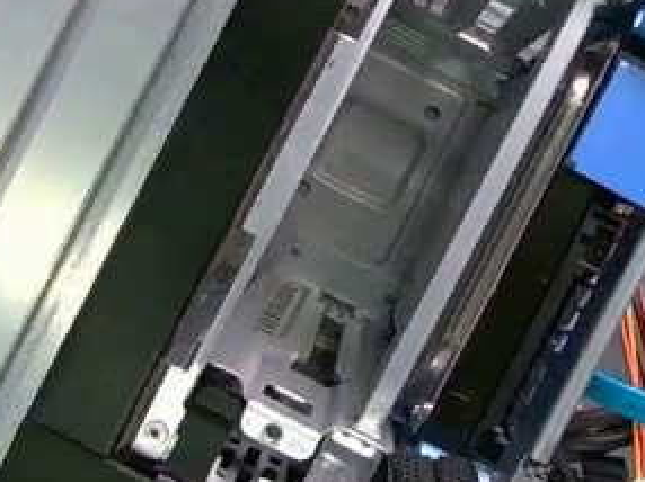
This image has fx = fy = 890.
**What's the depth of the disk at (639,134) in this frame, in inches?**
About 7.3in from the camera.

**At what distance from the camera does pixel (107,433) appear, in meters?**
Somewhere near 0.184m.

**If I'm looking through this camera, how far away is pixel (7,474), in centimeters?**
Somewhere near 18.6cm.

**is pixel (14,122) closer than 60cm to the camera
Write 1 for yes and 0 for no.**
1

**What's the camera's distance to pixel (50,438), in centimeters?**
Estimated at 18.4cm.

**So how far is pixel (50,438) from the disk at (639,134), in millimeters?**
approx 136mm

